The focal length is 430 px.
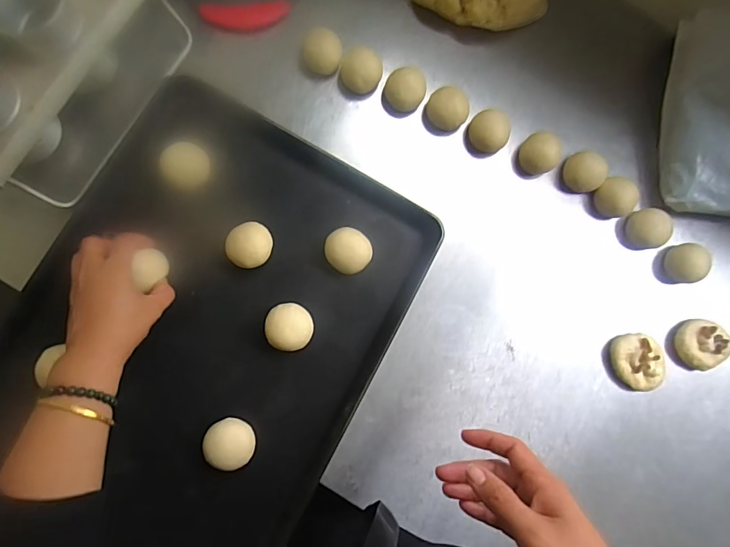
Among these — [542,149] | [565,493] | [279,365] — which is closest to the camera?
[565,493]

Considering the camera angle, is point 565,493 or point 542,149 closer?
point 565,493

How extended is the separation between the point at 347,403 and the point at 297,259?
0.19m

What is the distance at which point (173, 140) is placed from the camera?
0.52 m

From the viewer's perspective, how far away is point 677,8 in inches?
24.68

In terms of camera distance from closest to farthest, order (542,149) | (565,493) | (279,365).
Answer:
(565,493) < (279,365) < (542,149)

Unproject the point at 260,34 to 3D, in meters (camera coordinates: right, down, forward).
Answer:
(-0.148, -0.333, 0.591)

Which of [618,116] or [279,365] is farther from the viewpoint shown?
[618,116]

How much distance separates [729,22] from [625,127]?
0.16 meters

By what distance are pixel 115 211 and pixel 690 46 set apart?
785 millimetres

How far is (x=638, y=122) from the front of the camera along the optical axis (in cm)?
64.6

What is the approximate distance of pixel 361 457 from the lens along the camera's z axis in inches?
21.23

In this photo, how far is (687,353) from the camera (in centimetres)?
61.9

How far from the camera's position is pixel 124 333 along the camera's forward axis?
16.11 inches

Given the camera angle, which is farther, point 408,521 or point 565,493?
point 408,521

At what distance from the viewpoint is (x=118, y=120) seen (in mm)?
557

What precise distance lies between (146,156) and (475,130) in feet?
1.42

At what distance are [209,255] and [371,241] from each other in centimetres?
20.9

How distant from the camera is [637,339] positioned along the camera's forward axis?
0.60 metres

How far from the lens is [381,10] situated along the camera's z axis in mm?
606

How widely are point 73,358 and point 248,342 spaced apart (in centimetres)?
19.8

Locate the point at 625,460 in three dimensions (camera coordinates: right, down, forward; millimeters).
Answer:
(348, 252, 604)

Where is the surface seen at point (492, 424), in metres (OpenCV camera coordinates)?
(0.162, 0.197, 0.569)
